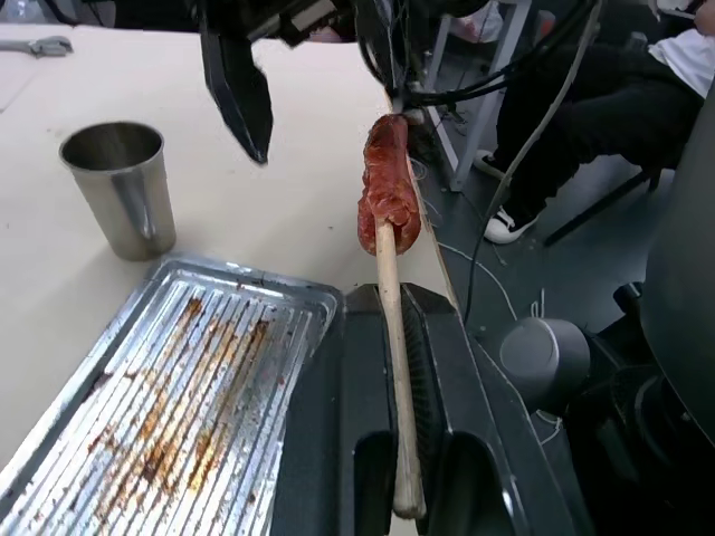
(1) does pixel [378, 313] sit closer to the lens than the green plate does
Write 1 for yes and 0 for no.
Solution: I can't tell, because I don't see any green plate.
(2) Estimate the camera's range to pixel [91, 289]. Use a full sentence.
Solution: The depth at pixel [91, 289] is 0.325 m.
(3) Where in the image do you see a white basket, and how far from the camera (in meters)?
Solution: I don't see any white basket in this image.
